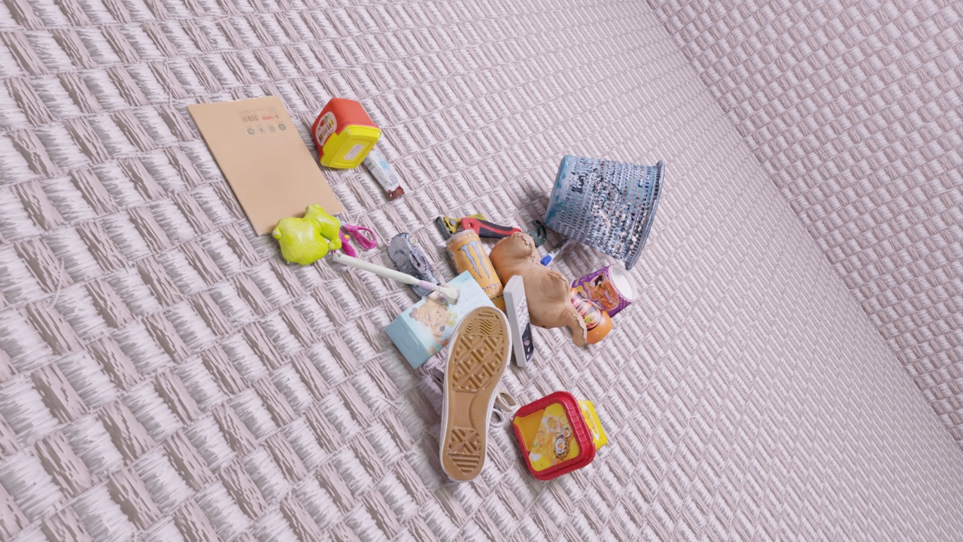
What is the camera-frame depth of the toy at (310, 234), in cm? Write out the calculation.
Opposite edges: (280, 249), (339, 220)
Real size across the view ≈ 9.0 cm
Apparent size = √((339 − 280)² + (249 − 220)²) = 66 px
Focal length ≈ 690 px
Distance from the camera = focal length × real size / apparent size = 690 × 9.0 / 66 = 94.1 cm
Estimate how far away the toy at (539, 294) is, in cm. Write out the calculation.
Opposite edges: (502, 238), (582, 346)
Real size across the view ≈ 22.7 cm
Apparent size = √((582 − 502)² + (346 − 238)²) = 134 px
Distance from the camera = focal length × real size / apparent size = 690 × 22.7 / 134 = 116.9 cm
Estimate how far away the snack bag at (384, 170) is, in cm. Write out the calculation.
Opposite edges: (369, 153), (400, 196)
Real size across the view ≈ 8.6 cm
Apparent size = √((400 − 369)² + (196 − 153)²) = 53 px
Distance from the camera = focal length × real size / apparent size = 690 × 8.6 / 53 = 112.0 cm
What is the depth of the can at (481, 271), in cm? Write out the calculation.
Opposite edges: (462, 230), (502, 310)
Real size across the view ≈ 14.7 cm
Apparent size = √((502 − 462)² + (310 − 230)²) = 89 px
Distance from the camera = focal length × real size / apparent size = 690 × 14.7 / 89 = 114.0 cm
